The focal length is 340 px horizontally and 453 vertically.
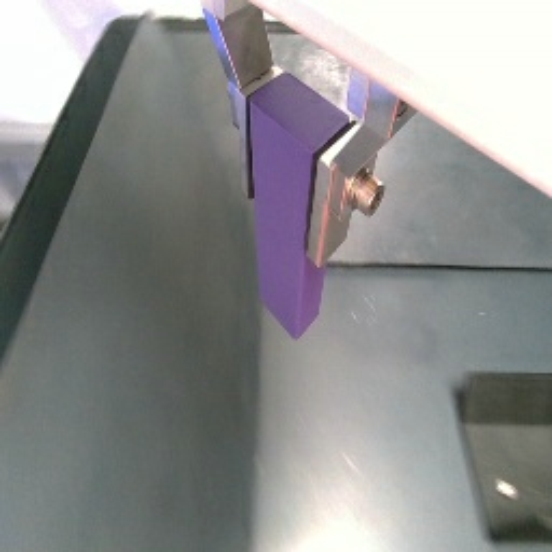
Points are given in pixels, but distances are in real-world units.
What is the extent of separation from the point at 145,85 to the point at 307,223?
0.884 feet

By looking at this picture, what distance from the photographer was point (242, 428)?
12.22 inches

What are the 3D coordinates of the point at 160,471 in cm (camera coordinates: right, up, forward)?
(-7.7, -10.2, 23.6)

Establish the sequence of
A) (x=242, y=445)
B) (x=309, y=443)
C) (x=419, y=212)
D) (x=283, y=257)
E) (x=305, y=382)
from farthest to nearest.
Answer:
(x=419, y=212) → (x=305, y=382) → (x=309, y=443) → (x=242, y=445) → (x=283, y=257)

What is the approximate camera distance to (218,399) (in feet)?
0.97

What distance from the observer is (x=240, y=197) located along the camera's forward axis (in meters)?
0.41

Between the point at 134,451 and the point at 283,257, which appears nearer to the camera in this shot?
the point at 283,257

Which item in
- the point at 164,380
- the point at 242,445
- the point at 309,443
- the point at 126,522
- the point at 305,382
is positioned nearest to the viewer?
the point at 126,522

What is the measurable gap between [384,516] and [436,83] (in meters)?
0.31

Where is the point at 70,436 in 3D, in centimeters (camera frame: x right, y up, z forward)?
(-11.8, -7.0, 19.8)

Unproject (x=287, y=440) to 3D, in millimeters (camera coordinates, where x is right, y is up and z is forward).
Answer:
(18, -119, 329)

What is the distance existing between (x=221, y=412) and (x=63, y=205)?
0.570ft

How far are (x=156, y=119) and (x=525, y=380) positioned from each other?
40.9 cm

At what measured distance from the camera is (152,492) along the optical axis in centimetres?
22.7

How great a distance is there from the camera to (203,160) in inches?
14.73

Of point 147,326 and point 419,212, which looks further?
point 419,212

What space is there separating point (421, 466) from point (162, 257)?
0.28 meters

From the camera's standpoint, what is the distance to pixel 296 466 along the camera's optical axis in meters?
0.32

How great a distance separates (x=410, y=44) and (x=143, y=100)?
0.31 m

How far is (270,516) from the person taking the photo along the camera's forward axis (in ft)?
0.98

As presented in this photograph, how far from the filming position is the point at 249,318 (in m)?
0.36

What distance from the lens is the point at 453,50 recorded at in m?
0.07
